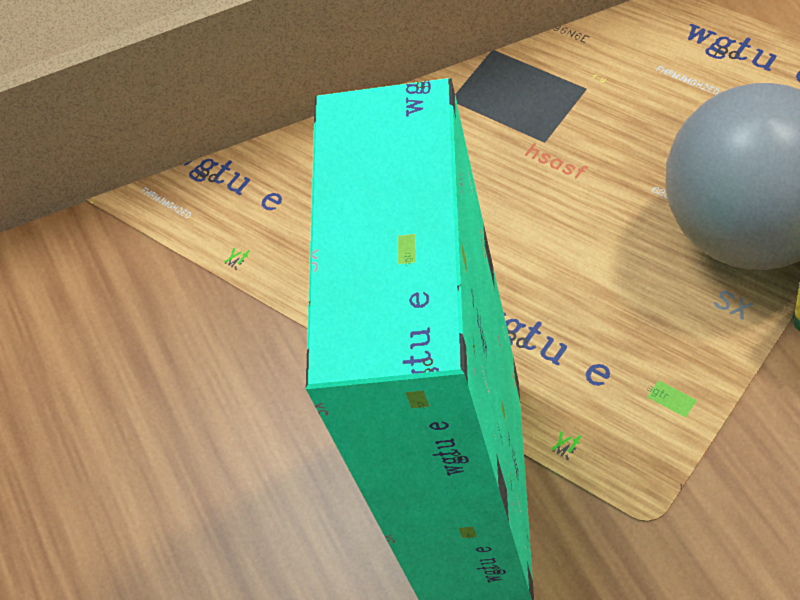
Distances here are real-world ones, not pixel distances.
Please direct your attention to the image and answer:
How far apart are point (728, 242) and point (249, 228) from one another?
198 millimetres

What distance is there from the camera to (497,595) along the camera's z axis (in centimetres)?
40.3

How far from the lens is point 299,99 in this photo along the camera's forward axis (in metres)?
0.538

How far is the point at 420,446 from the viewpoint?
12.09 inches

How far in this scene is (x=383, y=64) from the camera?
21.10 inches

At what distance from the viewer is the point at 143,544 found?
0.457 m

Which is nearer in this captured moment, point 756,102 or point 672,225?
point 756,102

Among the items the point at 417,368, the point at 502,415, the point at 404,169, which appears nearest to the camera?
the point at 417,368

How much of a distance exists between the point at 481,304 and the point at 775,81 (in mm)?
237

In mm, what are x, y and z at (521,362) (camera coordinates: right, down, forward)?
(45, 23, 466)

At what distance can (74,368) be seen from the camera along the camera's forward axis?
1.651 ft

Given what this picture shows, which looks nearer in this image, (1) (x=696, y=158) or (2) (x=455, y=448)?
(2) (x=455, y=448)

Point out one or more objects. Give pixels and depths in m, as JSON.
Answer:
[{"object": "ball", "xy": [740, 176], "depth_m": 0.420}]

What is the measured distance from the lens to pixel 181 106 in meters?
0.520

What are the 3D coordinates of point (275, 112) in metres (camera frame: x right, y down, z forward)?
(-0.054, -0.081, 0.540)

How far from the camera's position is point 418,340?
0.923ft

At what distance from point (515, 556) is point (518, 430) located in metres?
0.066

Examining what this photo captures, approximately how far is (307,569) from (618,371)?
133 mm
